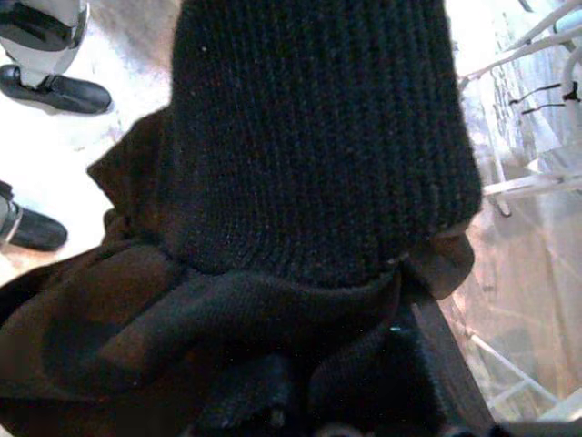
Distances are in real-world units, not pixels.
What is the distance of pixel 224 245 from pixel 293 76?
0.103ft

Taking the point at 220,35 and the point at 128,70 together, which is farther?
the point at 128,70

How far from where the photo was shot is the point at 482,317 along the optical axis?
1.076m

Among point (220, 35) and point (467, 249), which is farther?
point (467, 249)

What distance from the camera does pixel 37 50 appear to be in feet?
1.384

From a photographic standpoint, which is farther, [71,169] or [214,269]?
[71,169]

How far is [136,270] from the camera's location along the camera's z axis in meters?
0.078

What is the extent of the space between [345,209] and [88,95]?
77.7cm

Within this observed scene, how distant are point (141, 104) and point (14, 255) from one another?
1.181 ft

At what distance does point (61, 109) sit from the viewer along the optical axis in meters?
0.692

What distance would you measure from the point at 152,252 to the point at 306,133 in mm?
47

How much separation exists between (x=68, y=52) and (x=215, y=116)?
478mm

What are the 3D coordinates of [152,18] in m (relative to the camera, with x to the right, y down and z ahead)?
(-0.290, -0.406, 0.766)

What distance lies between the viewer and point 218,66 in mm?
60

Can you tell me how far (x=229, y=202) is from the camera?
65 mm

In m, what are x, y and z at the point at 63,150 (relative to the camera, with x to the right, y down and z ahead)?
(-0.434, -0.121, 0.699)

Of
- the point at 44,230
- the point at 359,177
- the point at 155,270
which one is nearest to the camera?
the point at 359,177

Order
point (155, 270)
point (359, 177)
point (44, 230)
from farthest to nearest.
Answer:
1. point (44, 230)
2. point (155, 270)
3. point (359, 177)

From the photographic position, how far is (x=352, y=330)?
2.30 inches

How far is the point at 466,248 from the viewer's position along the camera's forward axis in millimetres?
87

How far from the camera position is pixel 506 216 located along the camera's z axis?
1161 mm

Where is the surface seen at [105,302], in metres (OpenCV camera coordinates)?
(-0.039, 0.018, 0.077)

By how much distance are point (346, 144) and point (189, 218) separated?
1.46 inches
